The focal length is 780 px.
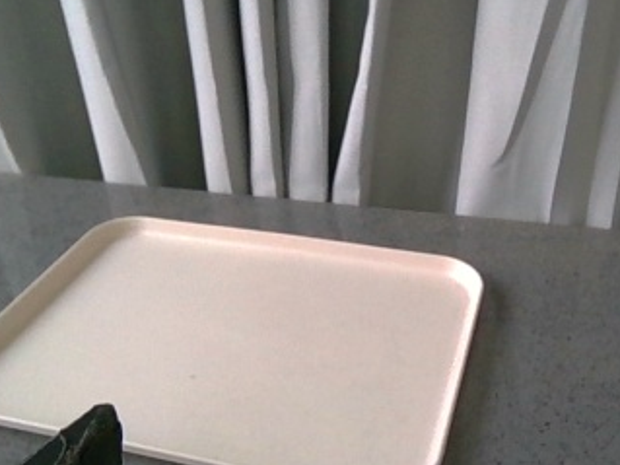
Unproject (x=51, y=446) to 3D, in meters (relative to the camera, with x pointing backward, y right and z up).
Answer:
(-0.090, -0.029, -0.024)

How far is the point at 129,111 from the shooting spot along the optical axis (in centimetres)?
68.0

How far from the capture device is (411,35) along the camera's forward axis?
579 millimetres

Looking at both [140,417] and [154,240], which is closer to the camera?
[140,417]

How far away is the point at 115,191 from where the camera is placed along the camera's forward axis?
0.71 m

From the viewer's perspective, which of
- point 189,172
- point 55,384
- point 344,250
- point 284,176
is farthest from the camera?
point 189,172

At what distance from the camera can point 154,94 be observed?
68.7cm

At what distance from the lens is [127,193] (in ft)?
2.31

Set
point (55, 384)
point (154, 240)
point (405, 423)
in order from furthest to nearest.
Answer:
point (154, 240), point (55, 384), point (405, 423)

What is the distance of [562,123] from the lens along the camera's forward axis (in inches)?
21.65

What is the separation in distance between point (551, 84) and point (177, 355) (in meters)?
0.32

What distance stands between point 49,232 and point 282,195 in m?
0.19

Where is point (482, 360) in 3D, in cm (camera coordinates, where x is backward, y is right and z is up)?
(-47.6, 10.9, -8.1)

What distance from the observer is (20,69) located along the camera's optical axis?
2.324 ft

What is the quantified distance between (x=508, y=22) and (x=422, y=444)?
28.8 centimetres

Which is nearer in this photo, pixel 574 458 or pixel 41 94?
pixel 574 458

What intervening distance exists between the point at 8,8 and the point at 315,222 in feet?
1.05

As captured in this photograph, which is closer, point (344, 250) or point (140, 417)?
point (140, 417)

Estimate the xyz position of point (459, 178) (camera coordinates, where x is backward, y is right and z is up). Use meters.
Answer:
(-0.623, 0.122, 0.044)

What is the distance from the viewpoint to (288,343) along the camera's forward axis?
0.50m

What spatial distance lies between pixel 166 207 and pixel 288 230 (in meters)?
0.12

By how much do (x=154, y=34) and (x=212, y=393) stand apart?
0.33 m

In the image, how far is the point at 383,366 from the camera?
475 mm
